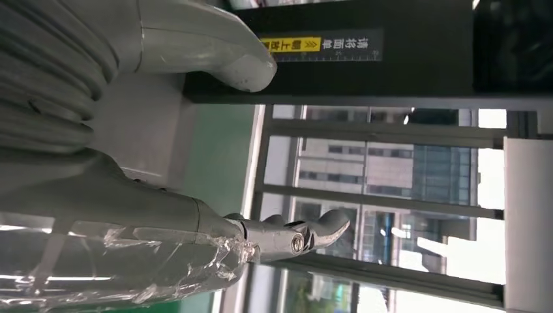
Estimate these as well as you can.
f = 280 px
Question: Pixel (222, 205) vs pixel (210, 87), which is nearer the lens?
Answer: pixel (210, 87)

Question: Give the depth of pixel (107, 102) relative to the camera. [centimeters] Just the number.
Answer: 33.0

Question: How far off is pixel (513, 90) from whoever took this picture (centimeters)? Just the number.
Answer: 33.3

